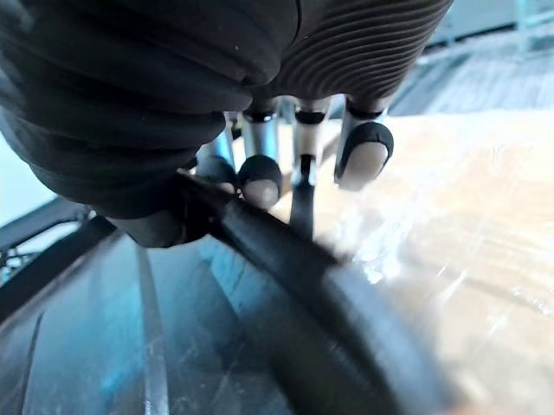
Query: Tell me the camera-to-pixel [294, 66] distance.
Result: 78 millimeters
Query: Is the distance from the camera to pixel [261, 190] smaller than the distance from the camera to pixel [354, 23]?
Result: no
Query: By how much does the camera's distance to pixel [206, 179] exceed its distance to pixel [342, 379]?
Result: 41 millimeters
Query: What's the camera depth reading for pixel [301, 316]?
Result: 77 millimeters
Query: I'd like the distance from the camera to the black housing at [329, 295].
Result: 75 millimeters
